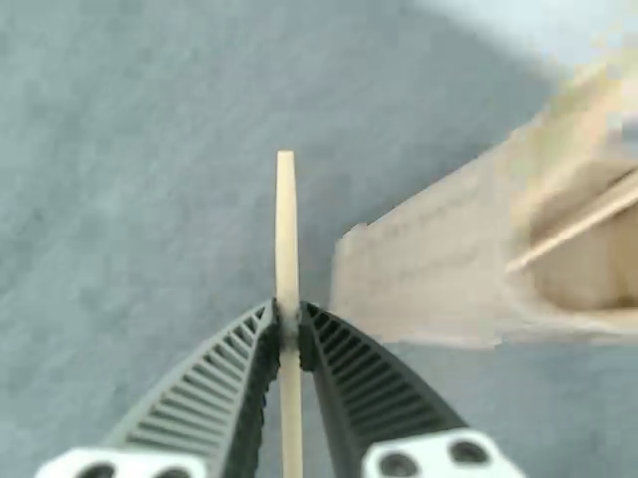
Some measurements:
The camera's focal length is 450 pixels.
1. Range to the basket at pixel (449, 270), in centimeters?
The basket at pixel (449, 270) sits about 19.0 centimeters away.
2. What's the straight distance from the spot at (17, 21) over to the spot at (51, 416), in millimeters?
They're about 232 millimeters apart.
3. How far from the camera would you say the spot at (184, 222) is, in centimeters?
The spot at (184, 222) sits about 28.3 centimeters away.
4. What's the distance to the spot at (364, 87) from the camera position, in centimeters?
Maybe 36.2 centimeters.
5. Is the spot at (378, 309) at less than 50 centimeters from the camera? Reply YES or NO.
YES
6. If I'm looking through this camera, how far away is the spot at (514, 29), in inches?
The camera is 15.8 inches from the spot at (514, 29).
